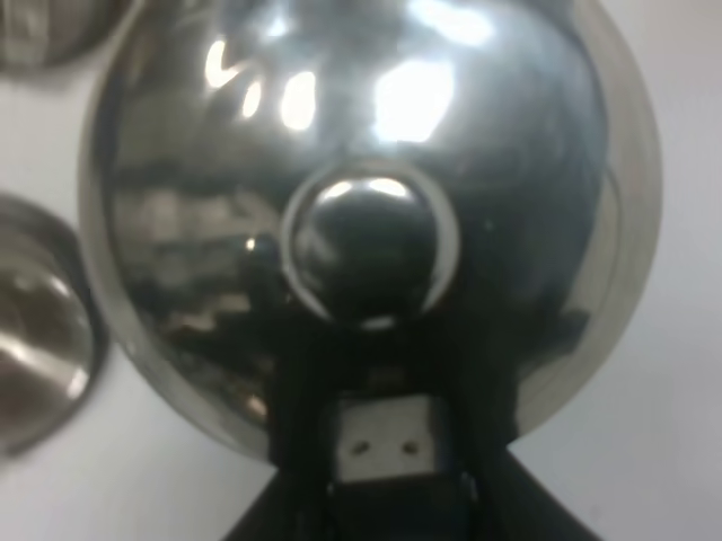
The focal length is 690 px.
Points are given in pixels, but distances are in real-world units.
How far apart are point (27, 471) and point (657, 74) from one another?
29.5cm

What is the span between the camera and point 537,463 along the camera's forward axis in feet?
1.040

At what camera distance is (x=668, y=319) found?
28.4cm

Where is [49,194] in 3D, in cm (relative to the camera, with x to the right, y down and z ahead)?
(-11.5, -2.9, 25.4)

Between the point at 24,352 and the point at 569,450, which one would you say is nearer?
the point at 24,352

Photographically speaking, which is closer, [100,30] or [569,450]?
[100,30]

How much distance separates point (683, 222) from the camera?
0.278 metres

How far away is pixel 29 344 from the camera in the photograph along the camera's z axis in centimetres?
23.5

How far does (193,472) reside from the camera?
31.1cm

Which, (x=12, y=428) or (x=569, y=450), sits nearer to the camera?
(x=12, y=428)

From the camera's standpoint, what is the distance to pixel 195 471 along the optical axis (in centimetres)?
31.1

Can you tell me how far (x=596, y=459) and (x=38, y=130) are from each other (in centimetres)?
26.3

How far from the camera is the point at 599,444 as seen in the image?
30.3 centimetres

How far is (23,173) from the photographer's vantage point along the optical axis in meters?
0.248

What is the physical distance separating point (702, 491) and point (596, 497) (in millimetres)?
43

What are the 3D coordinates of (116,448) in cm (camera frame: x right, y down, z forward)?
(-10.2, 7.3, 28.6)

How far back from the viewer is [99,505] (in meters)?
0.285

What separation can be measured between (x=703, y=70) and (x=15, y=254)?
0.858 ft

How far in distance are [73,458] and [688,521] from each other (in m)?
0.257

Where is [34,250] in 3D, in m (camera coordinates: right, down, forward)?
(-0.109, -0.007, 0.229)

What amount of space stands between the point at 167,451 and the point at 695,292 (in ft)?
0.755
